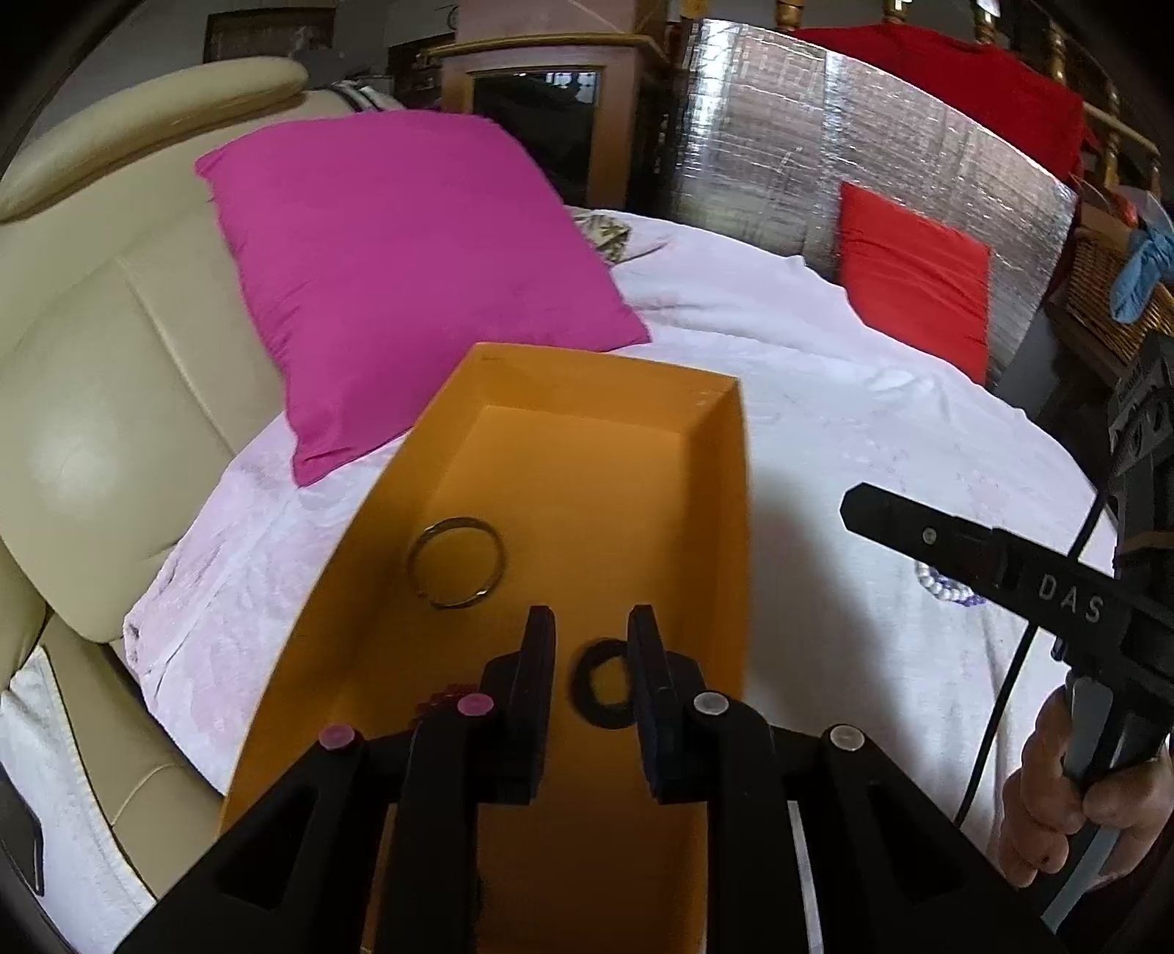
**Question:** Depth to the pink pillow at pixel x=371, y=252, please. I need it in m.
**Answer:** 0.283

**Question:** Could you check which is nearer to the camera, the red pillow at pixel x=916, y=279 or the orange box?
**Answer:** orange box

